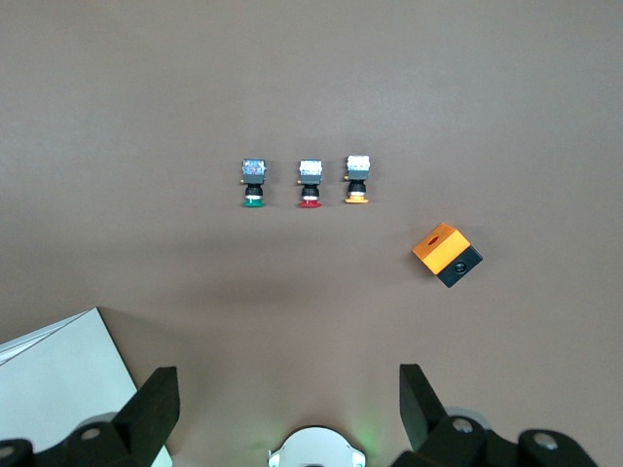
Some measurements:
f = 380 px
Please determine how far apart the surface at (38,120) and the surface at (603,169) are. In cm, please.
95.8 centimeters.

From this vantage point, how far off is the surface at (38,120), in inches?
25.1 inches.

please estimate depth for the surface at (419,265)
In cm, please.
66.5 centimeters.

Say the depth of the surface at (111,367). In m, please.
0.670 meters.

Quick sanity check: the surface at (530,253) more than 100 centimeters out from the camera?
No.

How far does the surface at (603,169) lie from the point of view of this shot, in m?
0.623 meters.

